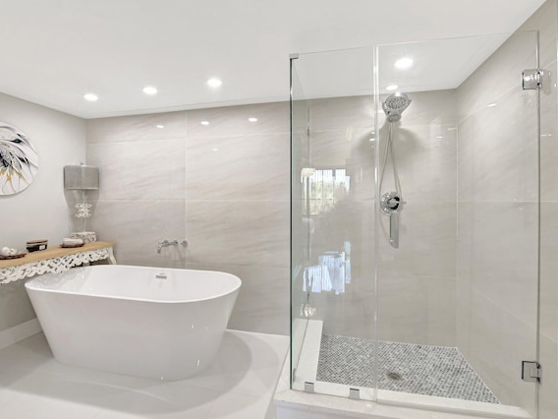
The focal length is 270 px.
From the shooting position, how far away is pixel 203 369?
6.93ft

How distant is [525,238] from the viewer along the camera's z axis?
1523 millimetres

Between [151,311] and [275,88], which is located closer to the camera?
[151,311]

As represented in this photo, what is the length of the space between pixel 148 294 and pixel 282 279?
4.58ft

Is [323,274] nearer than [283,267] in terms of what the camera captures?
Yes

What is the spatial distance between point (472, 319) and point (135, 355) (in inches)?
94.8

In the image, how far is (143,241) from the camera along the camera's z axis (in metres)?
3.05

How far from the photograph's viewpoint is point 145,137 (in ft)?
9.92

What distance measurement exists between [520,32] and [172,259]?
129 inches

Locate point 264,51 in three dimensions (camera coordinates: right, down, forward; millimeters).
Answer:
(-98, -1063, 1815)

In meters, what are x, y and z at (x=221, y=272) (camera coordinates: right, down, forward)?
(-0.56, 0.61, 2.60)

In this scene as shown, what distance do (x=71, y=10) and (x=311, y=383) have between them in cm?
240

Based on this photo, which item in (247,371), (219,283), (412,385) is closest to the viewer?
(412,385)

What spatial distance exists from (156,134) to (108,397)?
96.4 inches

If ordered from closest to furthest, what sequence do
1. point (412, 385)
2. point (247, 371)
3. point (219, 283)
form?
1. point (412, 385)
2. point (247, 371)
3. point (219, 283)

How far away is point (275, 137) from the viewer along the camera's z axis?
271 cm

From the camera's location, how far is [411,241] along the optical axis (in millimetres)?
1979

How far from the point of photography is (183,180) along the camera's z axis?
9.63ft

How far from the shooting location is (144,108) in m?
2.88

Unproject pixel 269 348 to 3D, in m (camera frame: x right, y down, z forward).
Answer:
(-0.09, 1.27, 2.47)

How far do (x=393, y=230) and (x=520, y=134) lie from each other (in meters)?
0.88

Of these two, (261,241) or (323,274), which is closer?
(323,274)

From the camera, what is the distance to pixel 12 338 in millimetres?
2485
